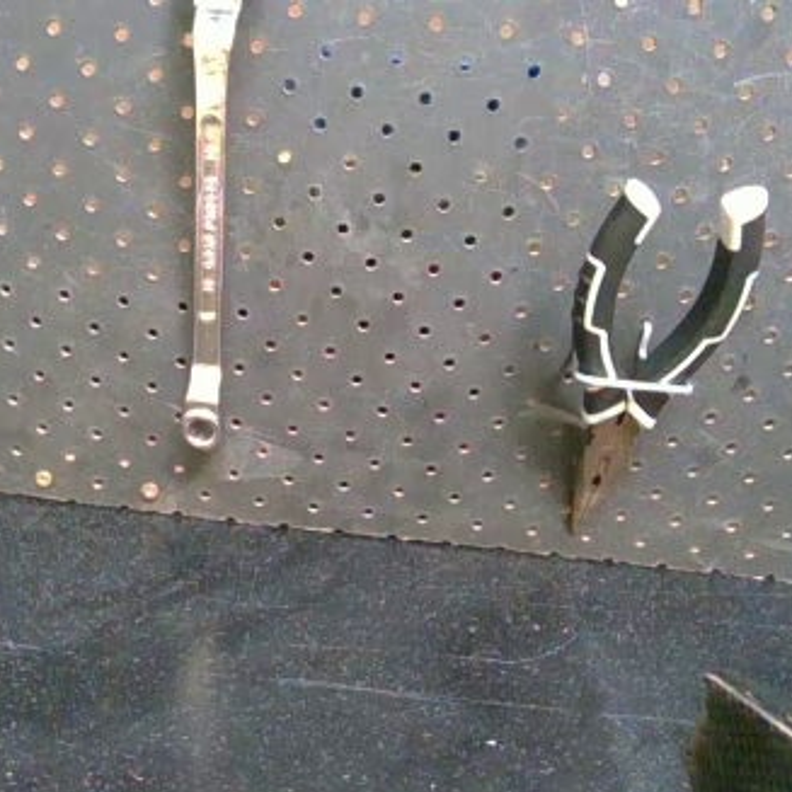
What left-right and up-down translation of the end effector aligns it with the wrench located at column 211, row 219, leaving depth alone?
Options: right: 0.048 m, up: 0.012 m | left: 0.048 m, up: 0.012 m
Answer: left: 0.048 m, up: 0.012 m
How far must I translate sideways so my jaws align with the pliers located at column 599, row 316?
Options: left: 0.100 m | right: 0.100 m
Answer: right: 0.100 m
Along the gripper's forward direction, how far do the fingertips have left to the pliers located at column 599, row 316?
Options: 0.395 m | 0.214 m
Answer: 0.214 m
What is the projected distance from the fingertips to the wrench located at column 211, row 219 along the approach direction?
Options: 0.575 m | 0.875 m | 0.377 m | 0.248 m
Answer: 0.248 m
